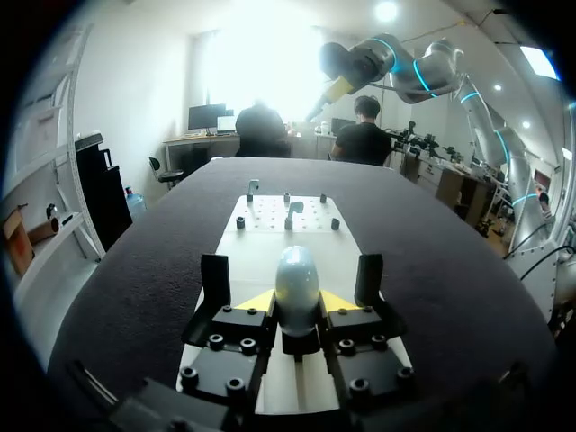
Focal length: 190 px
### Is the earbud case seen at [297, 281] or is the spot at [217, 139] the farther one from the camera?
spot at [217, 139]

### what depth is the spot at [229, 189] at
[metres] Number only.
0.360

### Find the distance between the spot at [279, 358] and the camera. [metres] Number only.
0.098

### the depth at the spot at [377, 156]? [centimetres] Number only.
136.4

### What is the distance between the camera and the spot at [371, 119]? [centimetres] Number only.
127.2

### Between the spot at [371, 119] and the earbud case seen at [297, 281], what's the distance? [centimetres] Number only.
156.8

